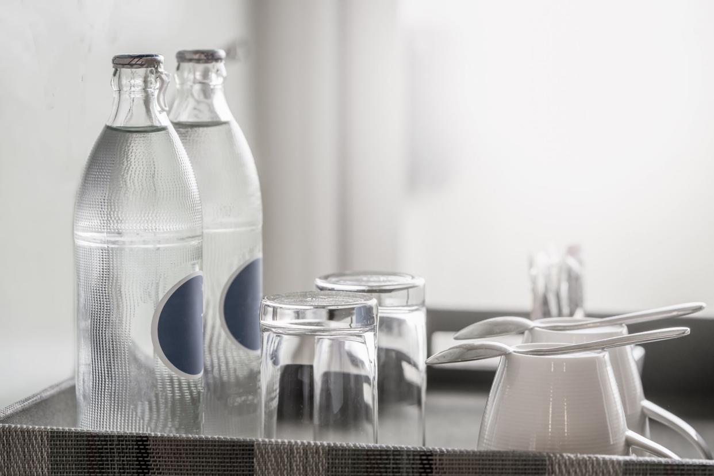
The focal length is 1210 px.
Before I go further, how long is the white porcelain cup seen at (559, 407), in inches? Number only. 4.0
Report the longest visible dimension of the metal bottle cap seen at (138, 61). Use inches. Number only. 1.1
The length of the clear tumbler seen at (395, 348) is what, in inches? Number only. 4.3
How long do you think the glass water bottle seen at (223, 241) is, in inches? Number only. 9.7
